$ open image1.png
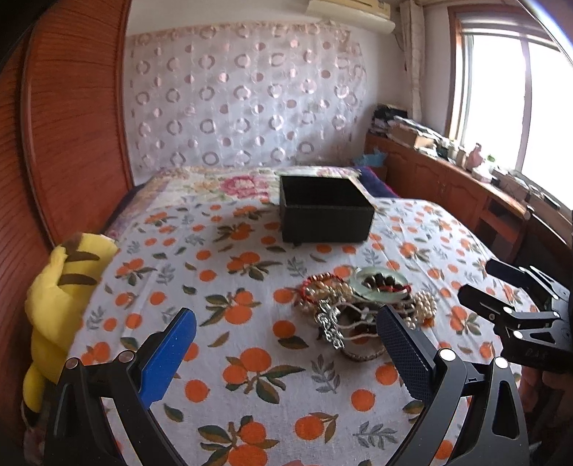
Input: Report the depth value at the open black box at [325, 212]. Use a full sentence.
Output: The estimated depth of the open black box at [325, 212] from the camera is 29 centimetres.
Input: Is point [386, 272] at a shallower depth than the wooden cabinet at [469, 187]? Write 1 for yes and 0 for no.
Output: 1
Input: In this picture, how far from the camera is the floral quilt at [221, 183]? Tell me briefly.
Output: The depth of the floral quilt at [221, 183] is 123 centimetres.
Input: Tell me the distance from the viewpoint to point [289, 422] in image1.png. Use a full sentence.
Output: Seen from the camera, point [289, 422] in image1.png lies at a depth of 12 centimetres.
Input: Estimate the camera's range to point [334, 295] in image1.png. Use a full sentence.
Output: Measured from the camera, point [334, 295] in image1.png is 21 centimetres away.
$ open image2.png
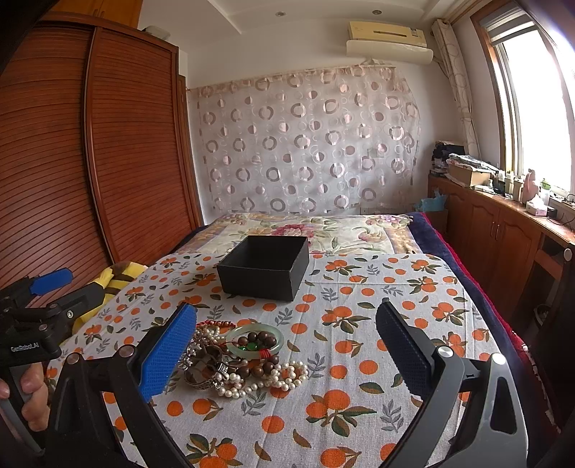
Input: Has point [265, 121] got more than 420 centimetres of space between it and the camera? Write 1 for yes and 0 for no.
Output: 0
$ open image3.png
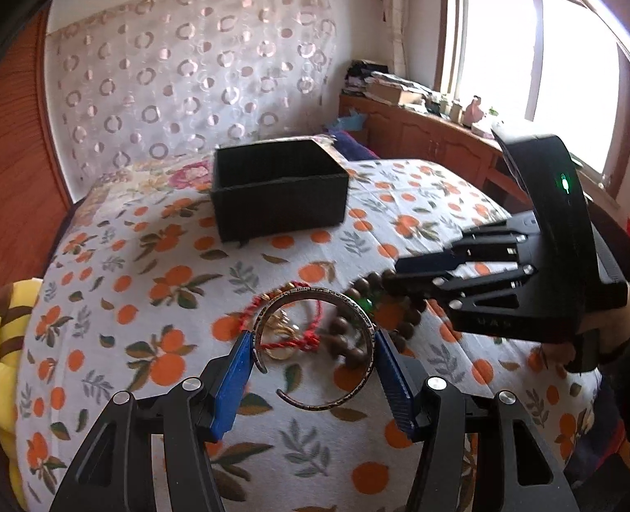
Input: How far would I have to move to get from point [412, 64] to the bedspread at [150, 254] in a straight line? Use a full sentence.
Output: In the real scene, point [412, 64] and the bedspread at [150, 254] are separated by 235 centimetres, point to point.
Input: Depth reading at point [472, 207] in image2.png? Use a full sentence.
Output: Seen from the camera, point [472, 207] in image2.png lies at a depth of 119 centimetres.
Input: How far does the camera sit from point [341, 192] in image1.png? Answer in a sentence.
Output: The distance from the camera to point [341, 192] in image1.png comes out to 40 centimetres.
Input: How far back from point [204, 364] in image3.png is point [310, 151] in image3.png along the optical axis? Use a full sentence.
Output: The extra depth of point [310, 151] in image3.png over point [204, 364] in image3.png is 17 centimetres.
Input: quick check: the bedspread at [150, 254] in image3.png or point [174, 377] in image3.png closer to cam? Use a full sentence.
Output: Measured from the camera, the closer of the bedspread at [150, 254] in image3.png and point [174, 377] in image3.png is point [174, 377] in image3.png.
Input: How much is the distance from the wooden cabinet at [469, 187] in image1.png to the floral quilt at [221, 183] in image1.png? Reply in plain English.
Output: Straight-line distance, the wooden cabinet at [469, 187] in image1.png to the floral quilt at [221, 183] in image1.png: 154 centimetres.
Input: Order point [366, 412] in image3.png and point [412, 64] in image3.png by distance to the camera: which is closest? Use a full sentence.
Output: Measured from the camera, the closer of point [366, 412] in image3.png and point [412, 64] in image3.png is point [366, 412] in image3.png.
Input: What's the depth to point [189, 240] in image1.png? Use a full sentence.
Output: From where the picture was taken, point [189, 240] in image1.png is about 31 centimetres away.
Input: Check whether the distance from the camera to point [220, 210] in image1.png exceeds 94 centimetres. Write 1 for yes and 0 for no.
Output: 0
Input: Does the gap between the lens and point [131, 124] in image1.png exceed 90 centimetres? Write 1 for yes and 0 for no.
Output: 1
